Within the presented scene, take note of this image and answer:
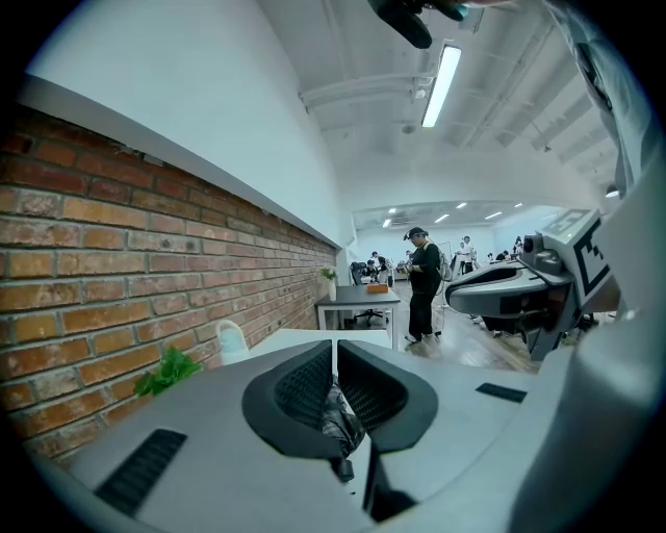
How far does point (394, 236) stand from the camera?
15.720ft

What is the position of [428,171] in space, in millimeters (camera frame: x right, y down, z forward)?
(1882, -1875, 2634)

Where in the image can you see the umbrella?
(334, 411)

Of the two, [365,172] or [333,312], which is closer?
[333,312]

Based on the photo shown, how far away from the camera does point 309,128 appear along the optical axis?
1452mm

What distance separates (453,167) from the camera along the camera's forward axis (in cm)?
251.2

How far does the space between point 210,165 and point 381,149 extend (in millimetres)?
3246

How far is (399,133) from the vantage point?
7.194ft

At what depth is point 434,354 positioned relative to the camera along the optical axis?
59.26 inches

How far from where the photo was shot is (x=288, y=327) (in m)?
1.02

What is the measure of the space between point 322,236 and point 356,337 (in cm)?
120.7

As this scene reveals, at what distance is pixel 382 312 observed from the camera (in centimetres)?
310.3

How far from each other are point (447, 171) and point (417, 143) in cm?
84.0

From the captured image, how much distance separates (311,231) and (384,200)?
6.781 feet

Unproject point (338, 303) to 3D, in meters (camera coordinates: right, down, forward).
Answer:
(0.041, 0.389, 1.533)

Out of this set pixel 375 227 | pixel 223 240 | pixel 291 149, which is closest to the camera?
pixel 223 240

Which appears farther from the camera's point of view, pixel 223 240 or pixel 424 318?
pixel 424 318

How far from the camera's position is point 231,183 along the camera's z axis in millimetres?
501
